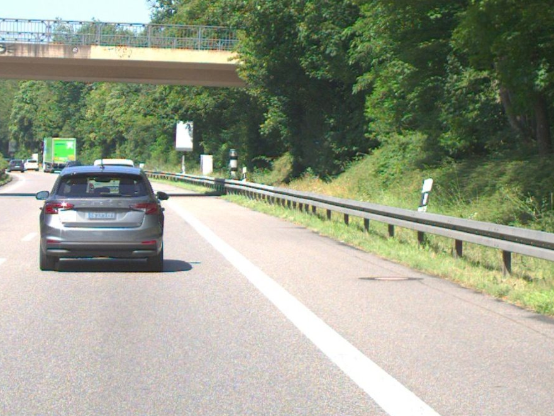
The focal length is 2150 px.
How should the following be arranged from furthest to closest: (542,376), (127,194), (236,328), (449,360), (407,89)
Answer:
(407,89), (127,194), (236,328), (449,360), (542,376)

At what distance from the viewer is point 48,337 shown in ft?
61.4

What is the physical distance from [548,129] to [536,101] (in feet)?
13.4

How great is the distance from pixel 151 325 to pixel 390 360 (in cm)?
349

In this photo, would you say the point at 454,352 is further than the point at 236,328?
No

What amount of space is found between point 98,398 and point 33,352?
3.38m

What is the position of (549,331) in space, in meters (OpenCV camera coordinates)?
(2.49, 1.12, 19.88)

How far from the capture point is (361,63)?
7724 centimetres

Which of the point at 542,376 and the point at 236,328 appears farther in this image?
the point at 236,328

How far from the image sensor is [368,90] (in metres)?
79.3

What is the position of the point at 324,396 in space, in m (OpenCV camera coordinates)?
(0.31, 1.25, 14.42)

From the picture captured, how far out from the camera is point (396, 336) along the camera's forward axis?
19.4 m

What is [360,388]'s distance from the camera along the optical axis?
48.7 feet

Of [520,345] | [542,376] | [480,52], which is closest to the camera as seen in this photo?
[542,376]

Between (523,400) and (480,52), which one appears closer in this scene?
(523,400)

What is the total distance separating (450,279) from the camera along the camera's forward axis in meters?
28.5

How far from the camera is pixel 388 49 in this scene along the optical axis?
73765 millimetres

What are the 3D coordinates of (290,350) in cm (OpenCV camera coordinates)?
(11, 116, 1776)

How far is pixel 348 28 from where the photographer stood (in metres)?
73.9

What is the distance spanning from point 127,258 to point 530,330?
358 inches

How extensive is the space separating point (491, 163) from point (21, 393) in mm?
40338

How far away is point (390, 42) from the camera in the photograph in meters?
72.4

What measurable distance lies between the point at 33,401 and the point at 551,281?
45.9 ft
